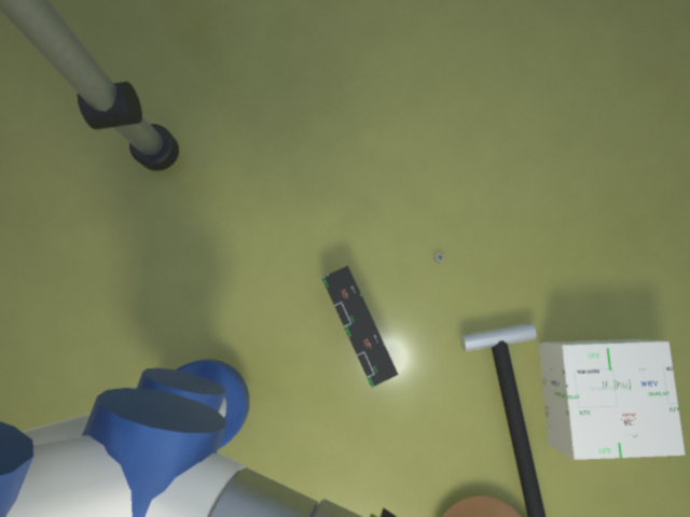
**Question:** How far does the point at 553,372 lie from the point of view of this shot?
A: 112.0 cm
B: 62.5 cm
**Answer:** B

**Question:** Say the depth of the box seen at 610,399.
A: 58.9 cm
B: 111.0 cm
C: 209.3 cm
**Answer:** A

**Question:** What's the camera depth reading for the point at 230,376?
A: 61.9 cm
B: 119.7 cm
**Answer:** A

